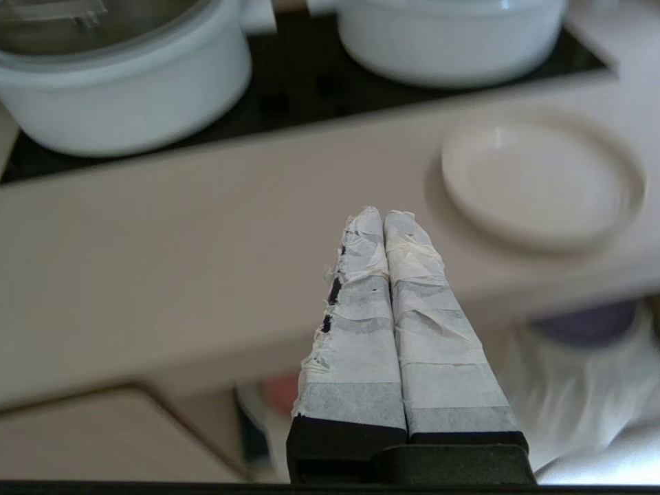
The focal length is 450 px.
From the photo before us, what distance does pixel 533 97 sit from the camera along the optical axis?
22.50 inches

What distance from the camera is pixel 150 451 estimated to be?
1.688 feet

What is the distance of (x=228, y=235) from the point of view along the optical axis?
46.3 centimetres

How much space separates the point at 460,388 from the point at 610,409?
3.121 feet

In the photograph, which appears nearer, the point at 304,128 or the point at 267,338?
the point at 267,338

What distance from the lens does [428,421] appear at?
77 mm

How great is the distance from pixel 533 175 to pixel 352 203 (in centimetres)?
20.1

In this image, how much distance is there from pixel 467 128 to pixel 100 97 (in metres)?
0.415

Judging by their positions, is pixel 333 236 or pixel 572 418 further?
pixel 572 418

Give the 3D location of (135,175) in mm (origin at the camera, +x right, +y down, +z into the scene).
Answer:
(-227, -84, 534)

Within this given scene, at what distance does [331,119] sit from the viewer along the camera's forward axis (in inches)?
22.34

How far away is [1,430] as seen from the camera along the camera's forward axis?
16.36 inches

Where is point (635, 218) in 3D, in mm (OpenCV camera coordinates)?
(305, -29, 434)

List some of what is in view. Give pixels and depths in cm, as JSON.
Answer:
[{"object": "small round cream plate", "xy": [540, 180], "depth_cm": 47.5}]

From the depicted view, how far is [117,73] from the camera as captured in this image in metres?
0.466

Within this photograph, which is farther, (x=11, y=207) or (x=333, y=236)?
(x=11, y=207)

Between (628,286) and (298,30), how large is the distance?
1.956 ft

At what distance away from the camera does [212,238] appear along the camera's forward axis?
1.517 feet
